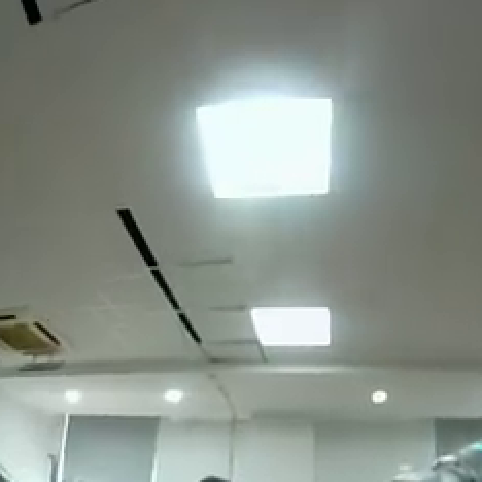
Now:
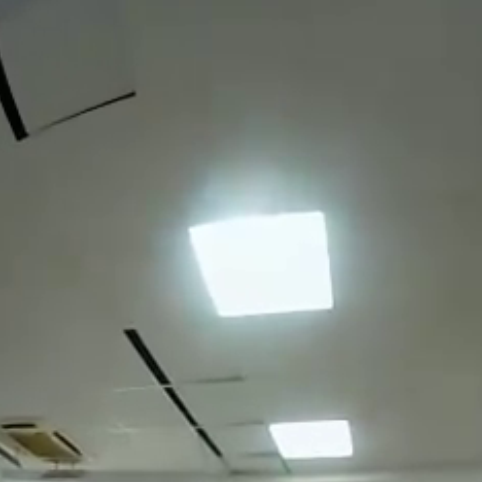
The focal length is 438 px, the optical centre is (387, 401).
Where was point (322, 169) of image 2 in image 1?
[335, 61]
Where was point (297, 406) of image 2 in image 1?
[281, 292]
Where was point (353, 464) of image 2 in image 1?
[330, 355]
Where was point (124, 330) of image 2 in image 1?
[117, 210]
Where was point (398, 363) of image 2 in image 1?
[385, 254]
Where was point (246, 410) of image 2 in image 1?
[229, 295]
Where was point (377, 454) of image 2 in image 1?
[355, 346]
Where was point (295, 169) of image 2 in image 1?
[309, 59]
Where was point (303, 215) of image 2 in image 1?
[312, 100]
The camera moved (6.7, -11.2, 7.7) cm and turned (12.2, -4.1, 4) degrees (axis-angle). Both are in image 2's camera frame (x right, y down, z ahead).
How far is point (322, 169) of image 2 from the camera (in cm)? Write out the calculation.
Same point in image 1: (335, 61)
Lens distortion: too large to triangulate
Depth by eye ≈ 146.1 cm
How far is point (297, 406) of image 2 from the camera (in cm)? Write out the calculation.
Same point in image 1: (281, 292)
Lens distortion: too large to triangulate
Depth by eye ≈ 297.0 cm
